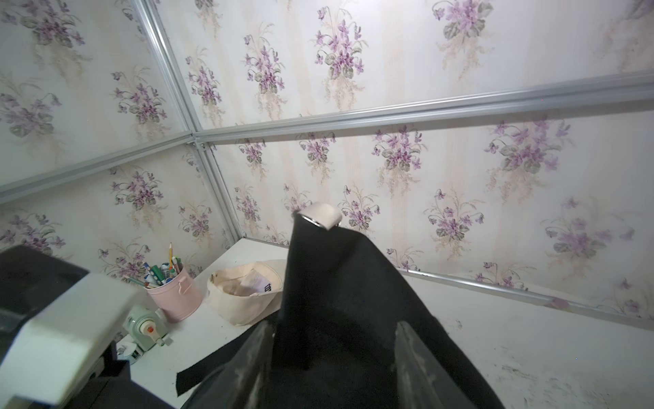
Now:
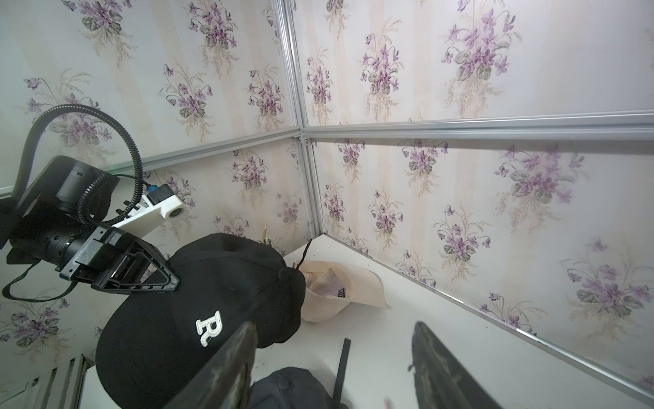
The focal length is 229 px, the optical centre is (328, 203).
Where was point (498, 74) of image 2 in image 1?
[358, 74]
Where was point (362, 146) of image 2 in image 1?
[263, 144]
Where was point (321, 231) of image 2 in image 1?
[239, 236]
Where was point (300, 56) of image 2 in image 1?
[176, 55]
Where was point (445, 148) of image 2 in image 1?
[333, 138]
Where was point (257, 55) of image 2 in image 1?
[119, 54]
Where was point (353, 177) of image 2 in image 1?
[260, 175]
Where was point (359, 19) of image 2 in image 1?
[234, 19]
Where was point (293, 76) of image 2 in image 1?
[171, 77]
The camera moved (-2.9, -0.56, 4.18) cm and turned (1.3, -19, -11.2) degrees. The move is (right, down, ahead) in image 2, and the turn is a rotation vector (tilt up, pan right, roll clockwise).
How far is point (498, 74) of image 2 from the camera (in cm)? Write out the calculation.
In image 1: (358, 74)
Lens distortion: small, but non-square pixels can throw off triangulation
Estimated depth ≈ 40.1 cm
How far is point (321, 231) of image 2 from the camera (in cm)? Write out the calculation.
In image 1: (239, 236)
Lens distortion: small
Corrected for the turn = (239, 236) rotated by (-1.3, 19, 11.2) degrees = (314, 229)
Shift in x = 314 − 321 = -7 px, too small to triangulate
Estimated depth ≈ 96.5 cm
